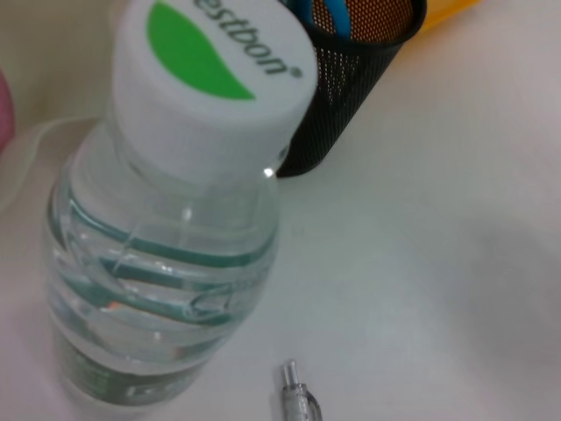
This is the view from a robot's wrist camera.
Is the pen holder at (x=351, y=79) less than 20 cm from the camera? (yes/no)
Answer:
No.
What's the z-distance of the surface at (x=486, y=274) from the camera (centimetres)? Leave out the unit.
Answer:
30.6
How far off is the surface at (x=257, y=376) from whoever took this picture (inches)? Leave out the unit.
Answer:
9.5
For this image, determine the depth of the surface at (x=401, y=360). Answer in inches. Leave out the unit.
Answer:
10.4
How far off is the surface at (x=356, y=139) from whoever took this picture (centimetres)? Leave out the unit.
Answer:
32.6
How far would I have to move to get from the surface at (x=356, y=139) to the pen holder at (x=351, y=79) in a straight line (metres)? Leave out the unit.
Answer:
0.090
